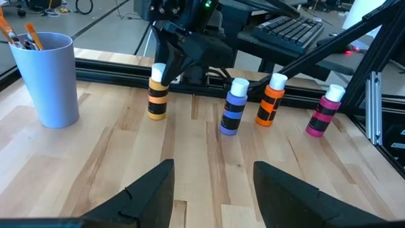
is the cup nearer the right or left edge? Left
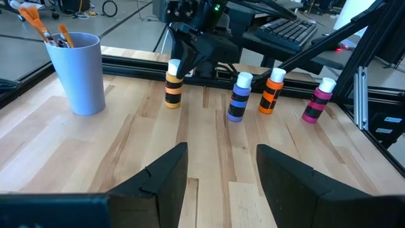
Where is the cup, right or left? Left
